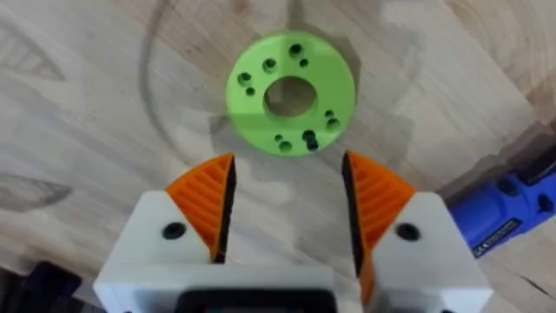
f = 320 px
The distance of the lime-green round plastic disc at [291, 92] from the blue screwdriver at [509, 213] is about 0.188 meters.
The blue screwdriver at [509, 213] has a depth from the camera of 0.240 meters.
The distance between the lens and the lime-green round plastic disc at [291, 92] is 0.233 meters.
